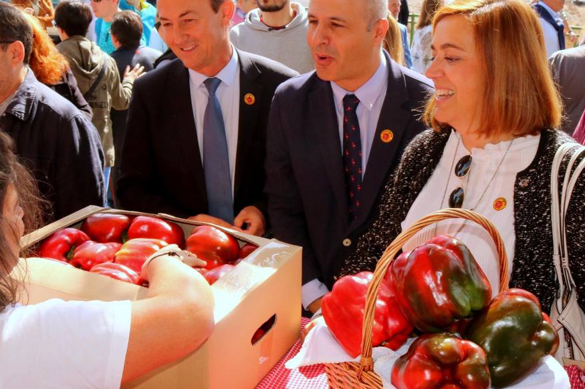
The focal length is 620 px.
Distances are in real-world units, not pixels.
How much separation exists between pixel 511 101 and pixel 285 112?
3.15 feet

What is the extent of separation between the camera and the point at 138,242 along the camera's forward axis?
1.63 m

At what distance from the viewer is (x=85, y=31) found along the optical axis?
4.73m

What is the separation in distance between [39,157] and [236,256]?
1.35 meters

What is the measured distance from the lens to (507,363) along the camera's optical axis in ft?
3.62

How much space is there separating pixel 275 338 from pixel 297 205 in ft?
3.10

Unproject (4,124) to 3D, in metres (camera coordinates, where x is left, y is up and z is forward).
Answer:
(1.19, 0.29, 2.59)

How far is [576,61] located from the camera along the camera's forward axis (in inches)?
146

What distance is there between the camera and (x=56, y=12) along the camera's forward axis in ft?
15.3

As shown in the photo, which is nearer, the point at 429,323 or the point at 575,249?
the point at 429,323

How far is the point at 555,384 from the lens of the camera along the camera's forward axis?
3.65 feet

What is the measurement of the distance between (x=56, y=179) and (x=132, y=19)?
277 centimetres

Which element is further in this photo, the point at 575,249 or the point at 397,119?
the point at 397,119

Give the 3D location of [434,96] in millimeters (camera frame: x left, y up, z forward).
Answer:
(-445, 307, 1914)

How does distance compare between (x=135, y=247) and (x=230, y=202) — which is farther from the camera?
(x=230, y=202)

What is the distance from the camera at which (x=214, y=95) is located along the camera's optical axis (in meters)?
2.66

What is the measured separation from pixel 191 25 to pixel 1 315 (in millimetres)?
1674

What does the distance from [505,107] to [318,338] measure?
907 millimetres

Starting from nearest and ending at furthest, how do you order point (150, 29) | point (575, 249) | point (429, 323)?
point (429, 323), point (575, 249), point (150, 29)

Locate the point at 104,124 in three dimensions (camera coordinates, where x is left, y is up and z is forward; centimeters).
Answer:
(141, 53, 468)

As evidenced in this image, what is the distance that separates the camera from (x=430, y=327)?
1.19 metres

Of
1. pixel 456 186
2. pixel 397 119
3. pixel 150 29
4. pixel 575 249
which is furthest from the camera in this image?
pixel 150 29

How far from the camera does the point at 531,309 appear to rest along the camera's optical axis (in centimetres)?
113
